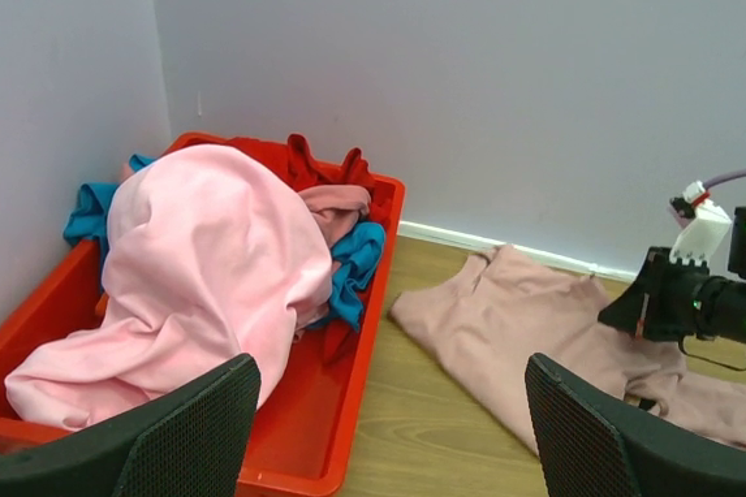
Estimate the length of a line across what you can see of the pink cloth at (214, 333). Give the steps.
True size ~ 16.7 cm
Endpoints: (104, 268), (281, 373)
Size in pixels = sqrt((281 - 104)**2 + (373 - 268)**2) = 206 px
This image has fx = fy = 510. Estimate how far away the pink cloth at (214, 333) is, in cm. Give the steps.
Depth = focal length * true size / size in pixels = 510 * 16.7 / 206 = 41.3 cm
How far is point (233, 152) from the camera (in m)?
0.447
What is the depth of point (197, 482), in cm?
10.8
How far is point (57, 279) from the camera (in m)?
0.442
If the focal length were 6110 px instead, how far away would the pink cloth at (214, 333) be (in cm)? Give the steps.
Depth = focal length * true size / size in pixels = 6110 * 16.7 / 206 = 495.3 cm
